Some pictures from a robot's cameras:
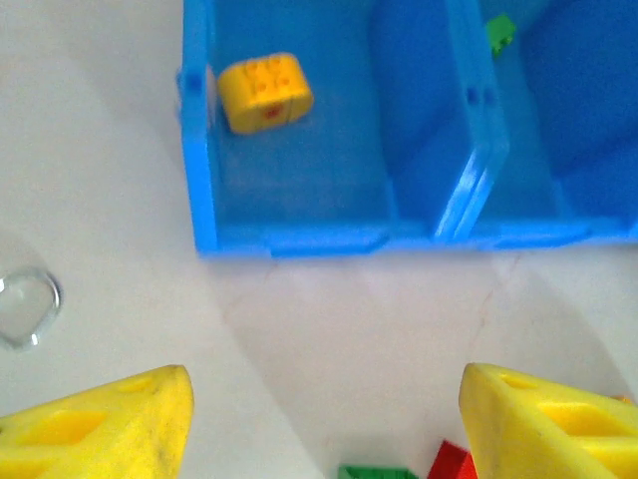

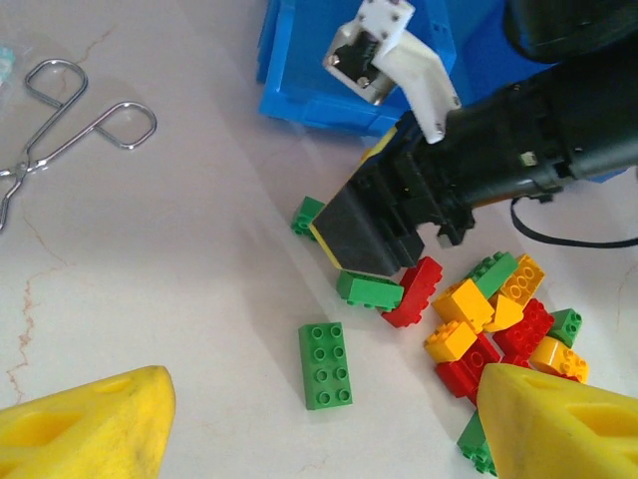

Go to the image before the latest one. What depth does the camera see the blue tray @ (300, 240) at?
22.8 cm.
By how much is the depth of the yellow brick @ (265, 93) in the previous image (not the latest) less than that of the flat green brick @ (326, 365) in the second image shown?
4.3 cm.
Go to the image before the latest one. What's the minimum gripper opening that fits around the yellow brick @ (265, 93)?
6.0 cm.
